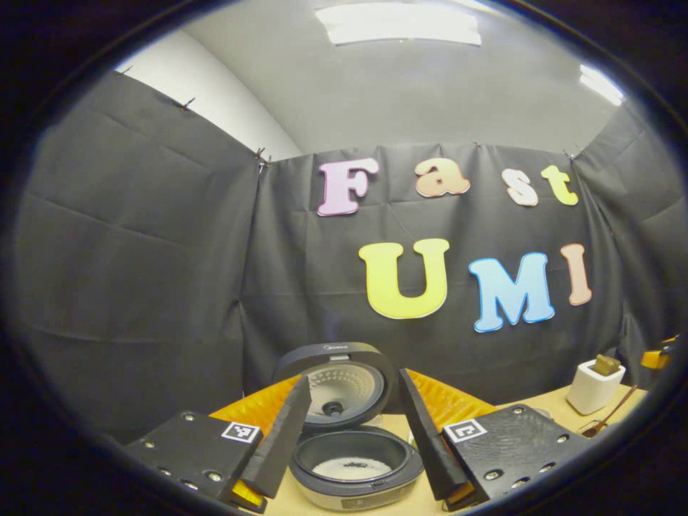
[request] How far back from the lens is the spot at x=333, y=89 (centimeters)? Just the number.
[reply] 194.4
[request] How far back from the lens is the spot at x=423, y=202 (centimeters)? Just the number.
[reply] 99.5
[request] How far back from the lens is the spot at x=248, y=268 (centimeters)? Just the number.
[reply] 106.8
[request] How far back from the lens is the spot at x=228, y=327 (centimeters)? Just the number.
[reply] 90.3
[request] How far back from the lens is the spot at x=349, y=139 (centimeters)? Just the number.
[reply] 266.4
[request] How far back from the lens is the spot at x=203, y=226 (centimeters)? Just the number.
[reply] 87.8
